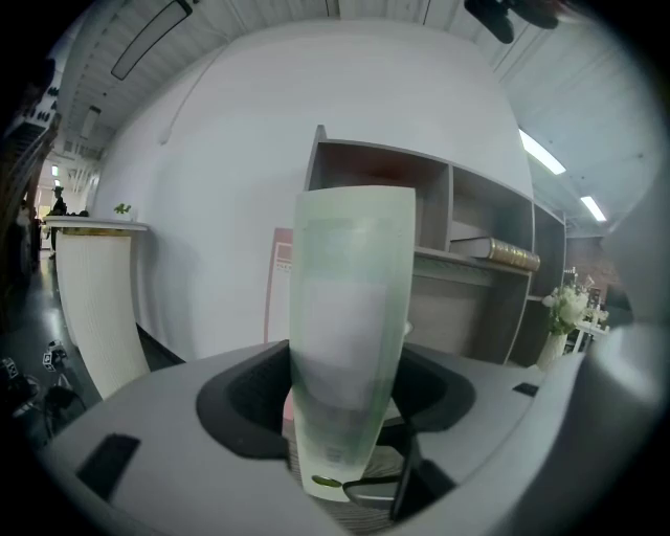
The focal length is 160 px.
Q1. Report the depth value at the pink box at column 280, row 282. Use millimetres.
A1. 193

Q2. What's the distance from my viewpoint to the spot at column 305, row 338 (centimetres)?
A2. 7.3

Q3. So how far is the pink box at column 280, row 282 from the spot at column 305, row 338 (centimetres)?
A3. 13.3

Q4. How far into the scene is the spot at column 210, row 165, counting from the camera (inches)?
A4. 18.2

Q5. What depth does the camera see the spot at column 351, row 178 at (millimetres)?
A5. 418

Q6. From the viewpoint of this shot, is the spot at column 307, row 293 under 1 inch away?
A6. No.

